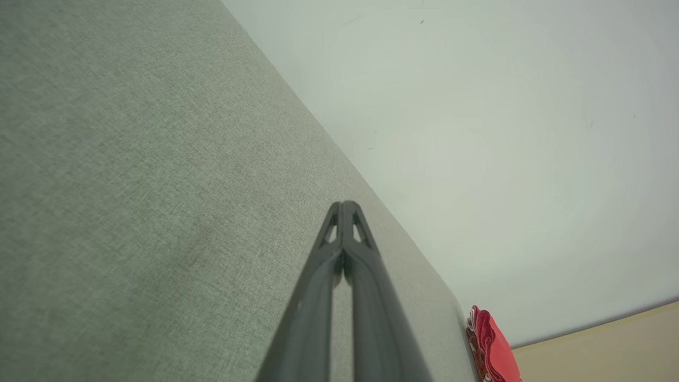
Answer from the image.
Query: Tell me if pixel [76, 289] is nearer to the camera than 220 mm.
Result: yep
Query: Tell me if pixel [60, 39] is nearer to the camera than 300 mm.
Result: yep
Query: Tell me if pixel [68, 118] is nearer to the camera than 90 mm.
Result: nope
